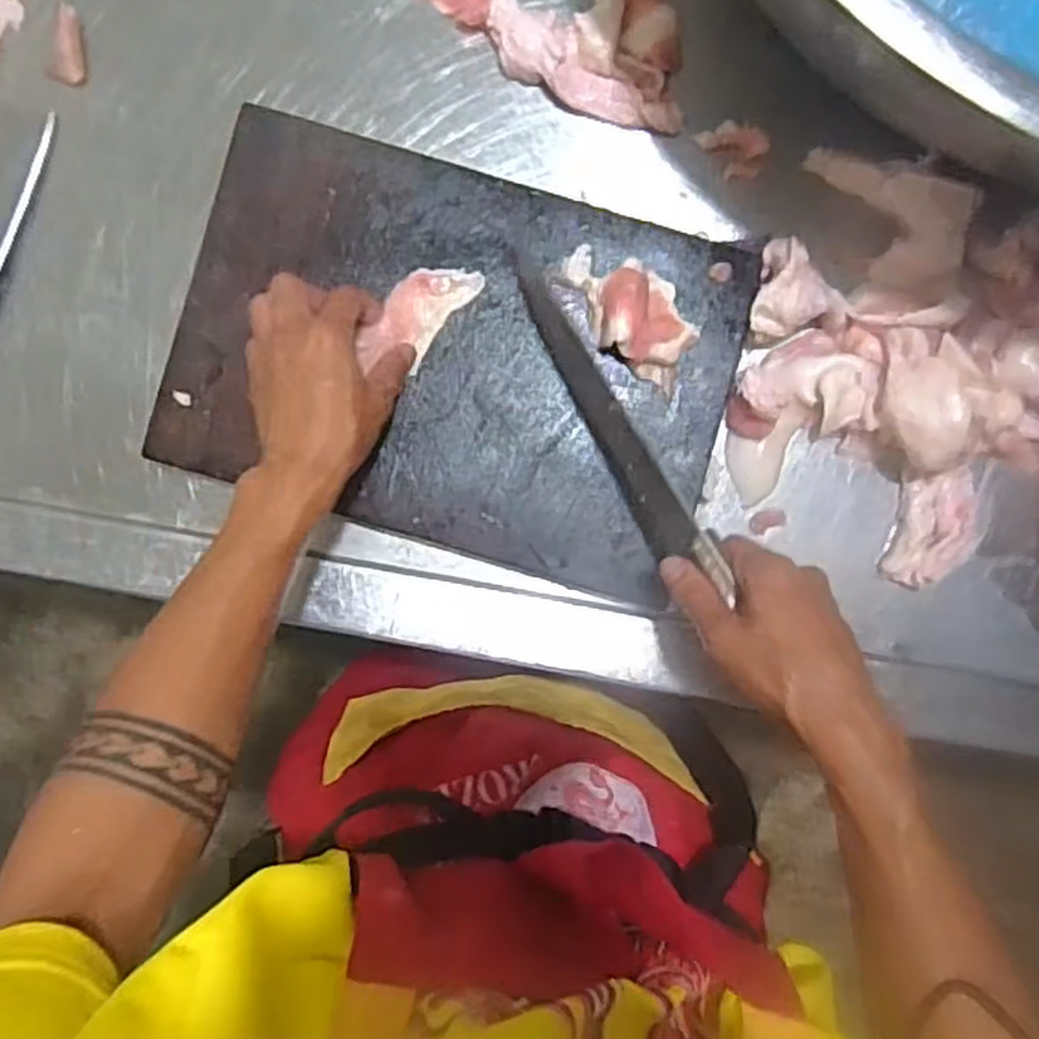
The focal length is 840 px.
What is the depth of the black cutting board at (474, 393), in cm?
58.1
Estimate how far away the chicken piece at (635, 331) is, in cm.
56.2
